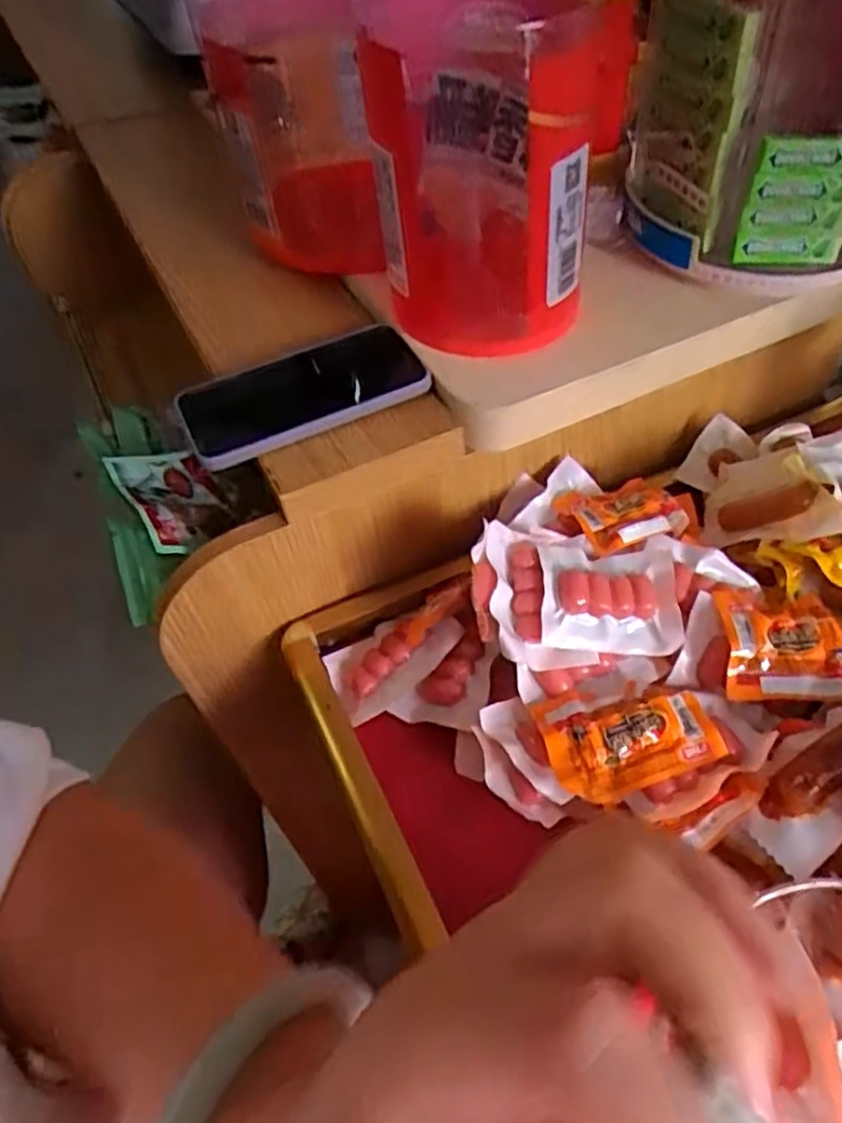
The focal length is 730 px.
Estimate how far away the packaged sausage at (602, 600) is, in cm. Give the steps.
Edge pixels: (541, 609), (680, 609)
True size ≈ 8.5 cm
Size in pixels = 680 − 541 = 139 px
Depth = focal length × true size / size in pixels = 730 × 8.5 / 139 = 44.6 cm
